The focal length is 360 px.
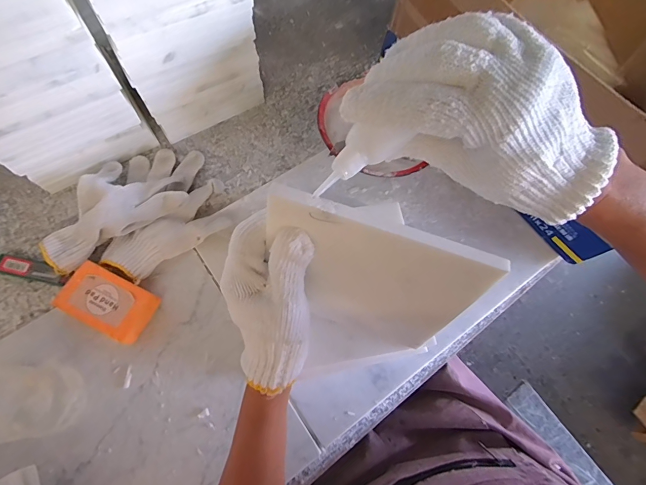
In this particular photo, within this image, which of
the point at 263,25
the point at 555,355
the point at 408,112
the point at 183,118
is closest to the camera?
the point at 408,112

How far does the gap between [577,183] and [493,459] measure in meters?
0.337

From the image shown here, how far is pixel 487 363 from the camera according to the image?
3.957 feet

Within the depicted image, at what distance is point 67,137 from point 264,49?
1.069ft

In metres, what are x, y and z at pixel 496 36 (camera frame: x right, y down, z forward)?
(0.090, -0.107, 0.190)

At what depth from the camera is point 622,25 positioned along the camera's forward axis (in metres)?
0.499

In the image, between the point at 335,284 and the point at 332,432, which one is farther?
the point at 332,432

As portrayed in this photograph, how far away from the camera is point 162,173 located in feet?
1.623

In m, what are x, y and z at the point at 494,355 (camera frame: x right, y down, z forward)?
(0.575, 0.378, 1.217)

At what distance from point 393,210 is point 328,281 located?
0.142m

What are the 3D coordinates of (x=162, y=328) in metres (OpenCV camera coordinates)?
(-0.186, 0.100, 0.421)

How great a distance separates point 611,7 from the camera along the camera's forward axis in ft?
1.640

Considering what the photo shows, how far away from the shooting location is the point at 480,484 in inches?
14.13

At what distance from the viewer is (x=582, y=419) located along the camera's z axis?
1146 millimetres

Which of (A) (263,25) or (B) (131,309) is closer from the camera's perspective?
(B) (131,309)

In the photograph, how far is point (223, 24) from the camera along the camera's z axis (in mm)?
412

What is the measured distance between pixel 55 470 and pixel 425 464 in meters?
0.392

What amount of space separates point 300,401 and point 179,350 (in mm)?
149

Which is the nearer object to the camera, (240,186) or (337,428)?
(337,428)

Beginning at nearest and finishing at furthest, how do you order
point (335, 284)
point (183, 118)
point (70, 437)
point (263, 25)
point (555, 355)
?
point (335, 284)
point (70, 437)
point (183, 118)
point (263, 25)
point (555, 355)

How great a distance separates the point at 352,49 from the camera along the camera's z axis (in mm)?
606

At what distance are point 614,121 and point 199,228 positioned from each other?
44.5cm

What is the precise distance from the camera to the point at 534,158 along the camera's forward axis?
7.56 inches
